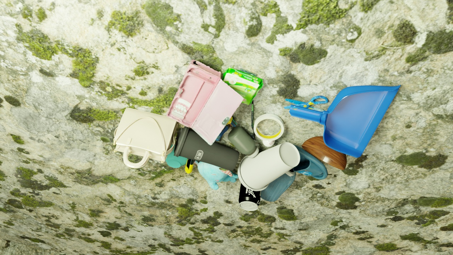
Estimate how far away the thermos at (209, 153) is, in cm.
110.7
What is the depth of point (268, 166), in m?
1.02
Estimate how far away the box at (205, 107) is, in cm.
93.5
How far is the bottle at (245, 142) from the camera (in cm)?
107.1
